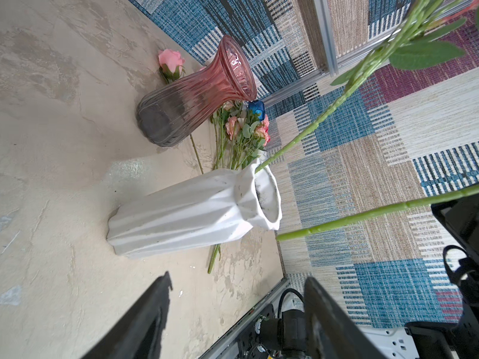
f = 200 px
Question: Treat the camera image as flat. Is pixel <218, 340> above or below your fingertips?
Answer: below

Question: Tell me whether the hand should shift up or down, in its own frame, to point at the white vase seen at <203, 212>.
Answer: down

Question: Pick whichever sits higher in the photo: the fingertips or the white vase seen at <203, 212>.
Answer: the white vase seen at <203, 212>

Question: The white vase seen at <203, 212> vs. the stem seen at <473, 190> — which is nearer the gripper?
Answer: white vase

